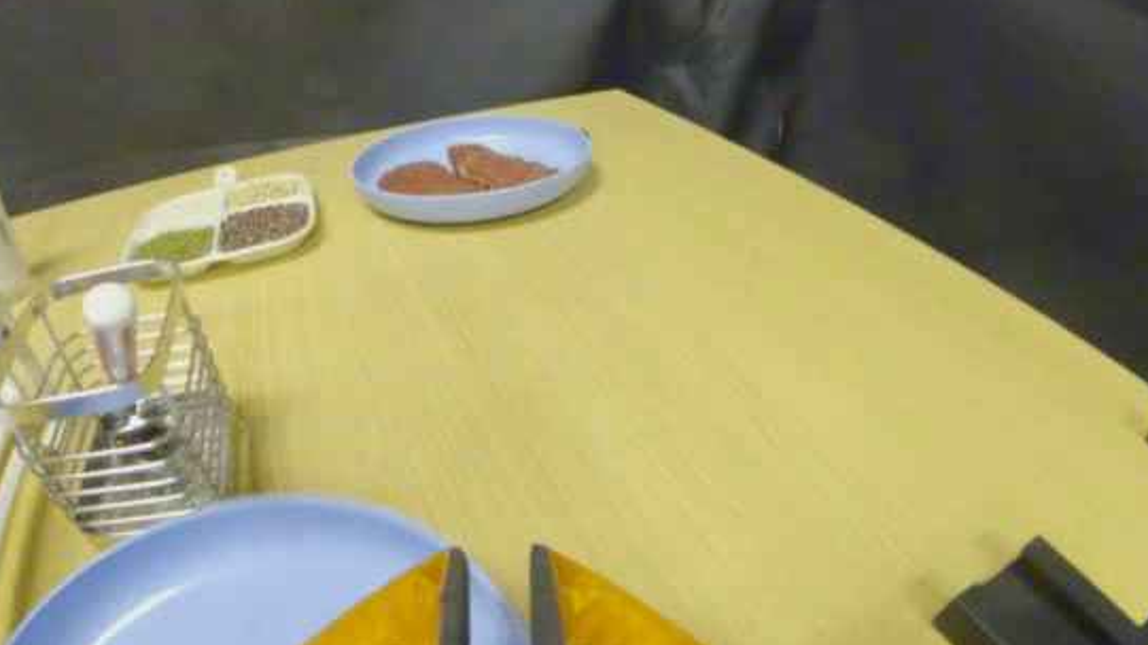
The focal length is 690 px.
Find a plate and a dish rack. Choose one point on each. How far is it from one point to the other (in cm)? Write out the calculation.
Plate: pixel (550, 143), depth ≈ 57.4 cm
Dish rack: pixel (126, 440), depth ≈ 24.2 cm
Difference across the image ≈ 28.4 cm
Depth difference = 57.4 − 24.2 = 33.2 cm
Distance = √(difference across the image² + depth difference²) = √(28.4² + 33.2²) = 43.7 cm
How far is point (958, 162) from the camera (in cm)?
73.6
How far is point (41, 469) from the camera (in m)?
0.223
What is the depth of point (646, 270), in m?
0.430
